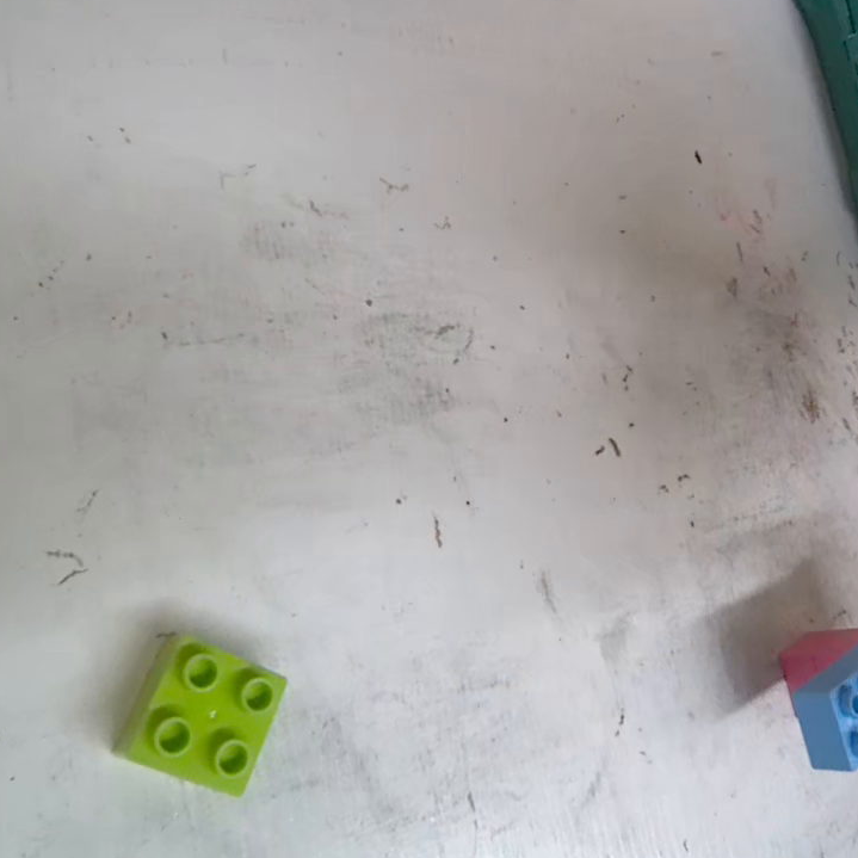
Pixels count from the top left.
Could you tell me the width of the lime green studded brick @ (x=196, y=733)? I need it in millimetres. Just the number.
34

